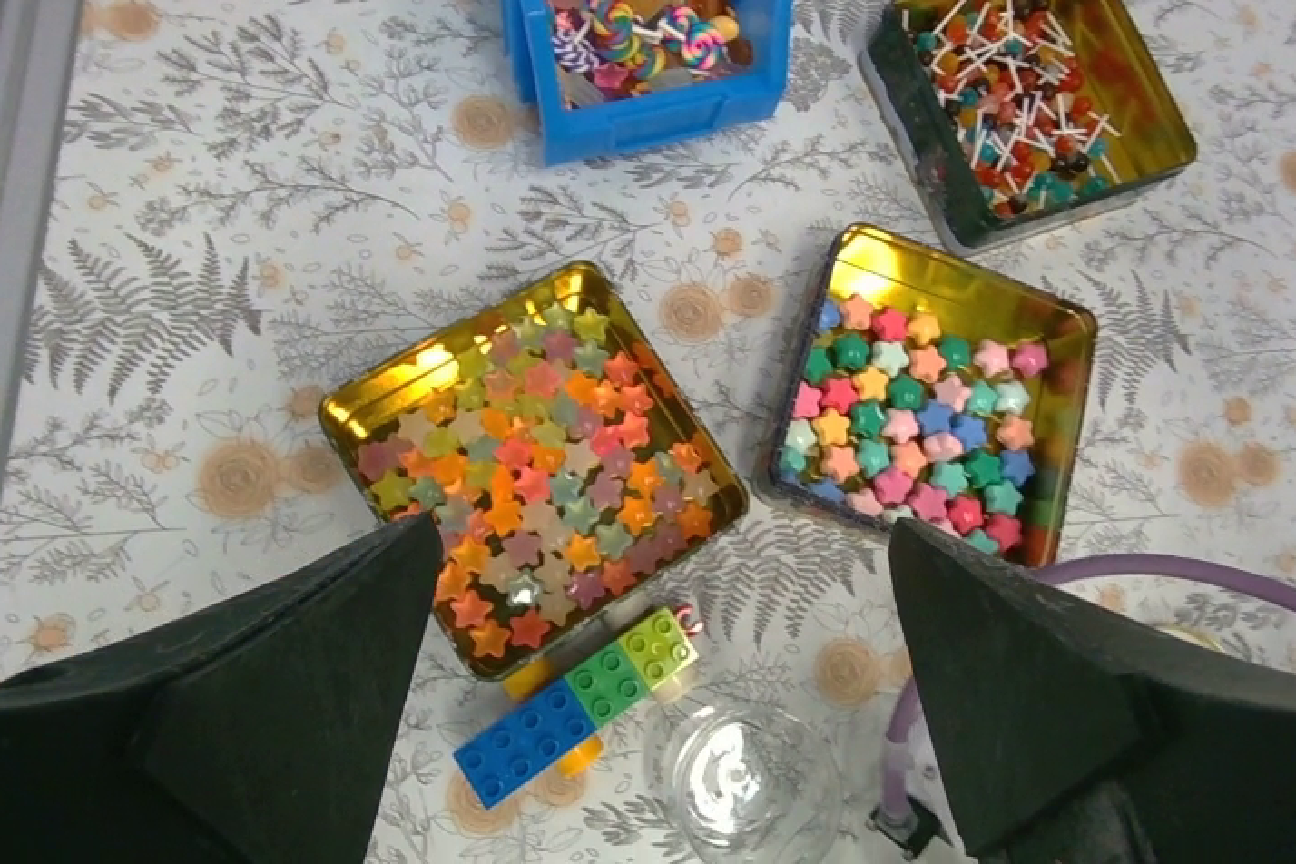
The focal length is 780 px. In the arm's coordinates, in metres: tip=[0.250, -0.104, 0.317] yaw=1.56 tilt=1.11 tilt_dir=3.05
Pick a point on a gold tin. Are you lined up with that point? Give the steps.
Gold tin: at (412, 383)
Going straight down, the gripper lands at: (577, 591)
Error right in the image ≈ -0.097 m
Error up in the image ≈ 0.115 m
Image right, in the arm's axes = (cos(yaw), sin(yaw)) = (cos(1.56), sin(1.56)) = (0.011, 1.000)
Image up, in the arm's axes = (-sin(yaw), cos(yaw)) = (-1.000, 0.011)
Move = error right × image right + error up × image up = -0.097 × (0.011, 1.000) + 0.115 × (-1.000, 0.011) = (-0.116, -0.096) m
New position = tip + move = (0.250, -0.104) + (-0.116, -0.096) = (0.134, -0.200) m
Distance to move = √((-0.116)² + (-0.096)²) = 0.151 m
Lined up (within 0.02 m)? 0.151 ≥ 0.02, so no
